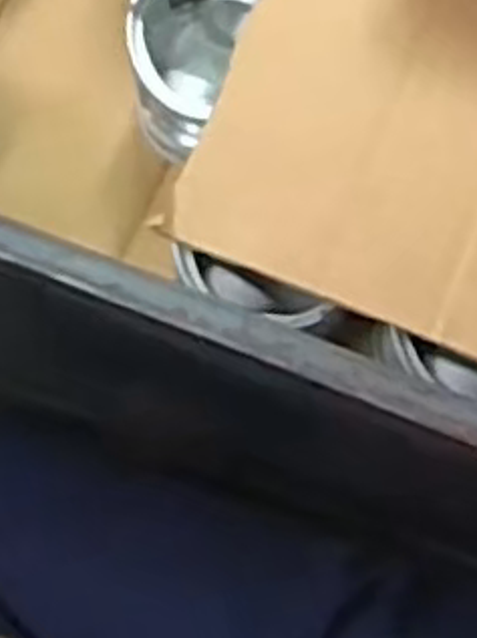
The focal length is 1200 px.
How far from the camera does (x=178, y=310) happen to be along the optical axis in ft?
1.70

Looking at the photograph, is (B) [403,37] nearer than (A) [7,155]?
Yes

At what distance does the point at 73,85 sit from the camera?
75.6 centimetres

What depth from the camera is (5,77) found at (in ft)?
2.47

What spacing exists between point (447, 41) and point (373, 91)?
0.05 metres

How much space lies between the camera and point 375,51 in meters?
0.66

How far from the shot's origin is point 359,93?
0.65 meters

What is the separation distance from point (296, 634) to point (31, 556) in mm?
157

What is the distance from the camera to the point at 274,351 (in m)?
0.52

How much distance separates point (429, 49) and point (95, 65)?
222 mm

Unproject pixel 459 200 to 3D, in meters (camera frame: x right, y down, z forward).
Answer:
(0.117, -0.063, 0.633)

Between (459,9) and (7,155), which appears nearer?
(459,9)

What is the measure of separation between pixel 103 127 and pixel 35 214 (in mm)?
73

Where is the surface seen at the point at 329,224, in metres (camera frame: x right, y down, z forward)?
(0.048, -0.050, 0.628)

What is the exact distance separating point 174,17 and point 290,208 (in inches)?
7.09

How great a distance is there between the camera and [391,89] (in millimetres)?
652

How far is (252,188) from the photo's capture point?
0.63 metres

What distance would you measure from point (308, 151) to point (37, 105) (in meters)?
0.20

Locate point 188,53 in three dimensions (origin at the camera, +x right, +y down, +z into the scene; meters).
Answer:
(-0.031, -0.162, 0.725)

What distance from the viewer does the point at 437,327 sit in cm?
60.4
